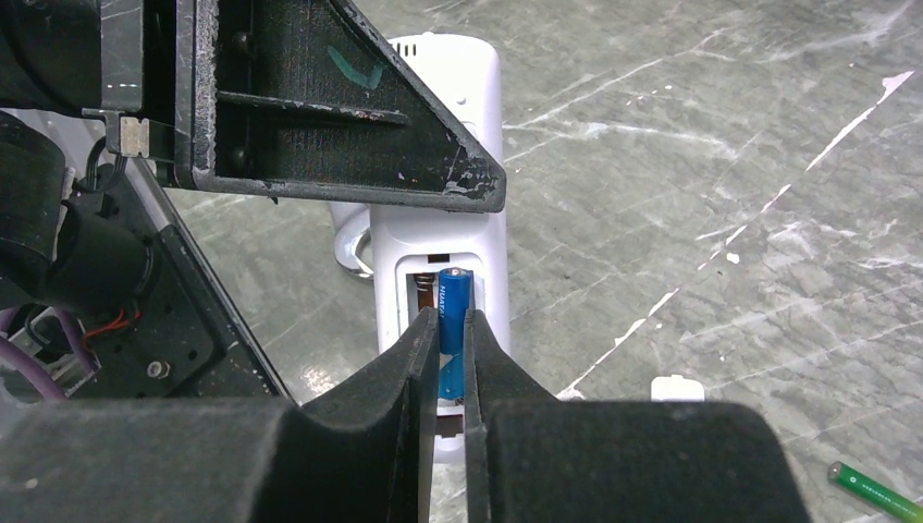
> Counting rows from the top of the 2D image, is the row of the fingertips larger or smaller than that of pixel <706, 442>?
The row number is smaller for the fingertips.
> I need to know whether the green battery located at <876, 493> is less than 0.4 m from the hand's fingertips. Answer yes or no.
yes
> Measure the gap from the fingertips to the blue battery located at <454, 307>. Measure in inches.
About 0.3 in straight-line.
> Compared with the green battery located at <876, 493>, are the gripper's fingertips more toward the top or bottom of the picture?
The gripper's fingertips are closer to the top edge than the green battery located at <876, 493>.
